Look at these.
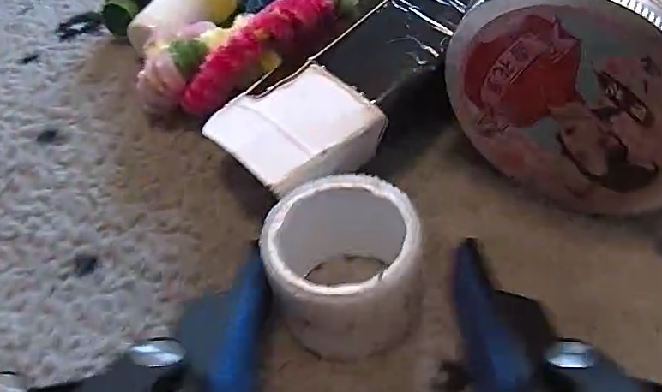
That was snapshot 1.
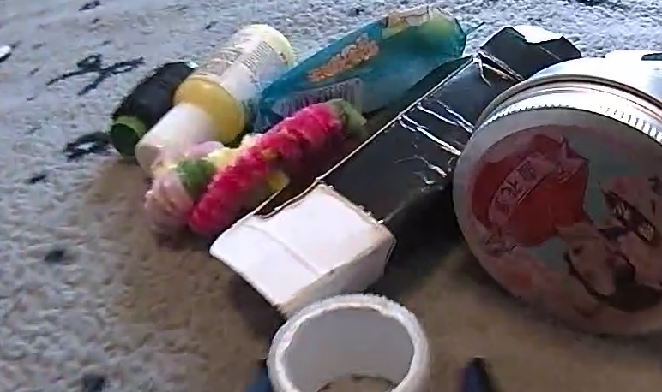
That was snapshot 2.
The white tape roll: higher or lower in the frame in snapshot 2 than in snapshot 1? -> lower
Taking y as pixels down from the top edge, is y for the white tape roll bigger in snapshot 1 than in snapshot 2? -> no
